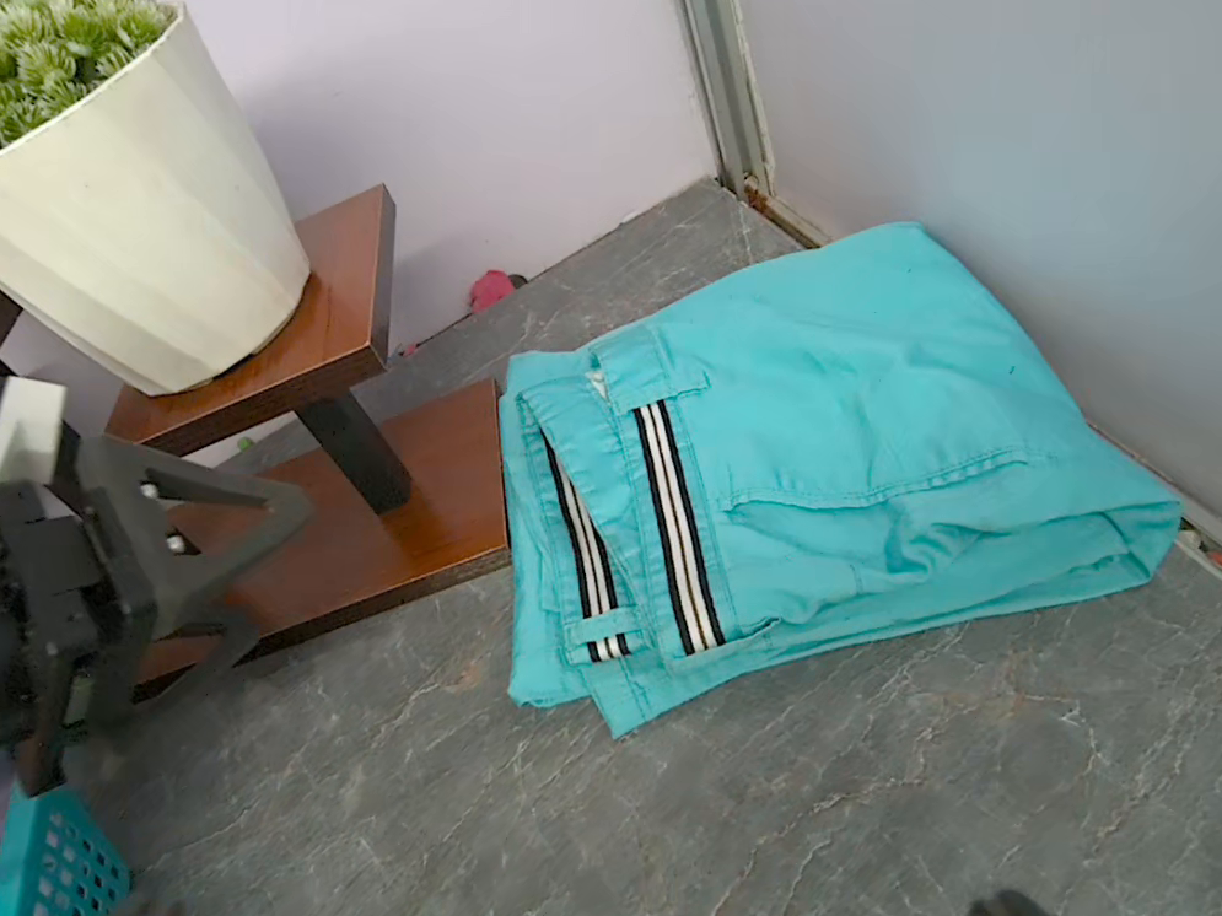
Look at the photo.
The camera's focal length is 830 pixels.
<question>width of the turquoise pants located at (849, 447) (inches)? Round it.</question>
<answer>Something like 11 inches.</answer>
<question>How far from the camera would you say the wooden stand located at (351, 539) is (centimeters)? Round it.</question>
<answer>I'd say 53 centimeters.</answer>
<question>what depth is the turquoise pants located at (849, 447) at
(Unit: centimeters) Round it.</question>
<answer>Estimated at 41 centimeters.</answer>
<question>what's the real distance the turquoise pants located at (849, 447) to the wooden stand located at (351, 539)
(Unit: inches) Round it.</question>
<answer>About 12 inches apart.</answer>
